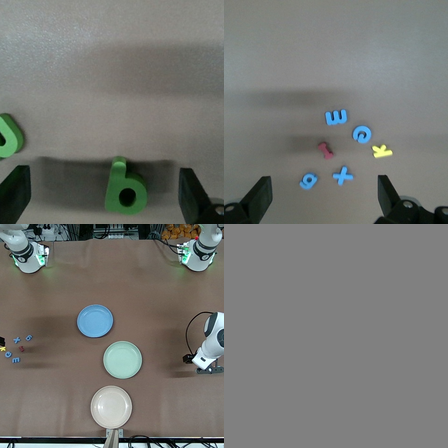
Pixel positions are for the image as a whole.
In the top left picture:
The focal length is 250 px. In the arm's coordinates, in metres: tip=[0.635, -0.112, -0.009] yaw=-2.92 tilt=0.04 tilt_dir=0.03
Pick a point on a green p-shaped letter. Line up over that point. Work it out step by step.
Green p-shaped letter: pixel (125, 188)
Spot straight below the gripper: (105, 179)
Offset right in the image ≈ 0.013 m
Offset up in the image ≈ -0.004 m
Image right, in the arm's axes = (cos(yaw), sin(yaw)) = (cos(-2.92), sin(-2.92)) = (-0.976, -0.220)
Image up, in the arm's axes = (-sin(yaw), cos(yaw)) = (0.220, -0.976)
Move = offset right · image right + offset up · image up = 0.013 · (-0.976, -0.220) + (-0.004) · (0.220, -0.976) = (-0.014, 0.001) m
Target = tip + move = (0.635, -0.112) + (-0.014, 0.001) = (0.621, -0.111) m
Length of the move = √((-0.014)² + 0.001²) = 0.014 m
Lined up already (within 0.02 m)? 0.014 < 0.02, so yes
